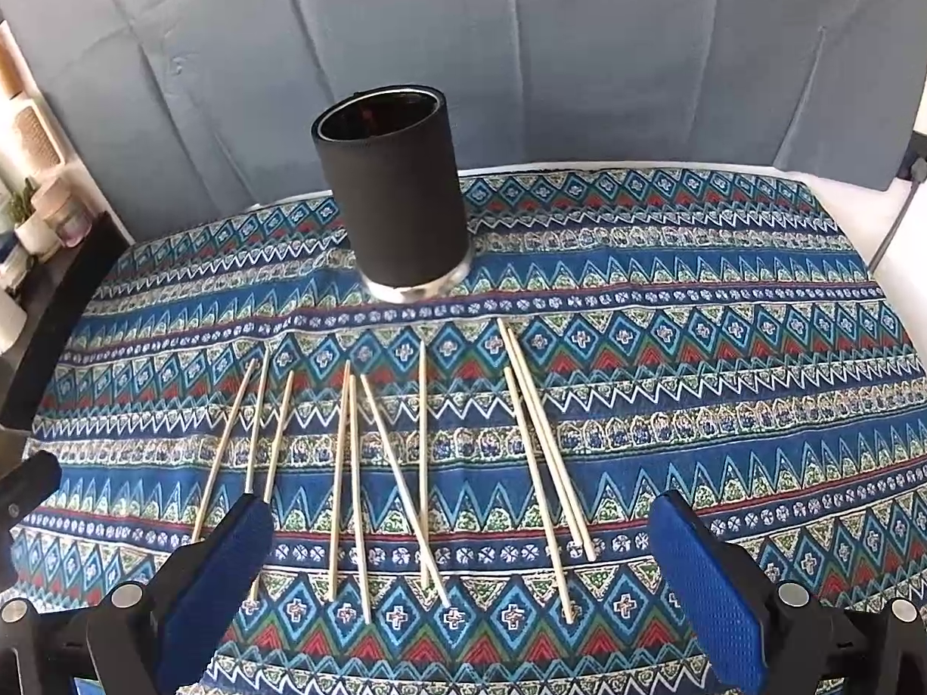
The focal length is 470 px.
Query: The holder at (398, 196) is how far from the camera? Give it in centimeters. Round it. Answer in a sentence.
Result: The z-distance from the camera to the holder at (398, 196) is 34 centimeters.
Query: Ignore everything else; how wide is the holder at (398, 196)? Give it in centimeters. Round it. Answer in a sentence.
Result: The width across the holder at (398, 196) works out to 10 centimeters.
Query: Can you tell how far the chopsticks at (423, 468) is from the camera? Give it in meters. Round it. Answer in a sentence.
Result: Seen from the camera, the chopsticks at (423, 468) lies at a depth of 0.32 meters.
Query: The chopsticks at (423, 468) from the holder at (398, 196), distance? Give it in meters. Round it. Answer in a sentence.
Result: The segment joining the chopsticks at (423, 468) and the holder at (398, 196) has a length of 0.20 meters.
